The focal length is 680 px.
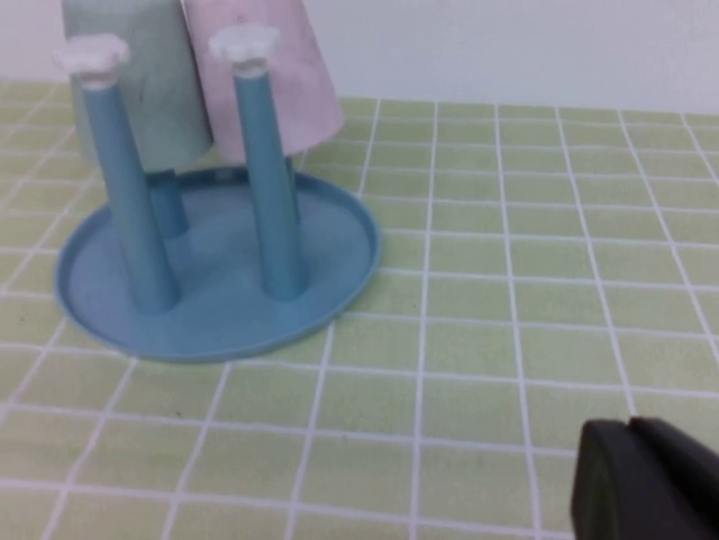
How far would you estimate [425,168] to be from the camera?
48.6cm

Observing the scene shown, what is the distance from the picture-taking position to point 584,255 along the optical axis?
40.3 cm

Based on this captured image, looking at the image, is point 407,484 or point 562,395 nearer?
point 407,484

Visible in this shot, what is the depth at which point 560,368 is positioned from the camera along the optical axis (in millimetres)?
334

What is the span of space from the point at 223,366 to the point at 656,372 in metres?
0.212

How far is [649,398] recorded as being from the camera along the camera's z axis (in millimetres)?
318

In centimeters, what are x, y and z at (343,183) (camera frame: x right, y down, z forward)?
(-0.5, -6.6, 47.2)

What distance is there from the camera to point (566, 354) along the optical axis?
0.341 metres

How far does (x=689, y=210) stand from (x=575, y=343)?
0.154 metres

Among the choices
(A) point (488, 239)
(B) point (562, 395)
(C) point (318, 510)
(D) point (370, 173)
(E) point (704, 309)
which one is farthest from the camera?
(D) point (370, 173)

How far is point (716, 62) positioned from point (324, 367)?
1.302 feet

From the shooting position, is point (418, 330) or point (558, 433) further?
point (418, 330)

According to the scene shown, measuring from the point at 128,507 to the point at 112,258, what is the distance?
6.88 inches

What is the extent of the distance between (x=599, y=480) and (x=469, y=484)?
0.196m

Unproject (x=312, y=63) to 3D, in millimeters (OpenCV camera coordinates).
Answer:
(-20, -117, 369)

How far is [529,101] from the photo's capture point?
0.558 m

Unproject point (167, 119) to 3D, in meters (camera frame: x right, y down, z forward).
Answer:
(-0.097, -0.085, 0.362)

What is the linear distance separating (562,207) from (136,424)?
0.291 meters

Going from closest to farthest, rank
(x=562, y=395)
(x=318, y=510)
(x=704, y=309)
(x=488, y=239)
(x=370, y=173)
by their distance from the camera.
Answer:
(x=318, y=510)
(x=562, y=395)
(x=704, y=309)
(x=488, y=239)
(x=370, y=173)

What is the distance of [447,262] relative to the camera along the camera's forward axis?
40.1 cm

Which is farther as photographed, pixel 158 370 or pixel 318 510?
pixel 158 370

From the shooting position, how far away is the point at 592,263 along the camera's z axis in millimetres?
397

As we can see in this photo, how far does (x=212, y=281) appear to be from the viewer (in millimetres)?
390
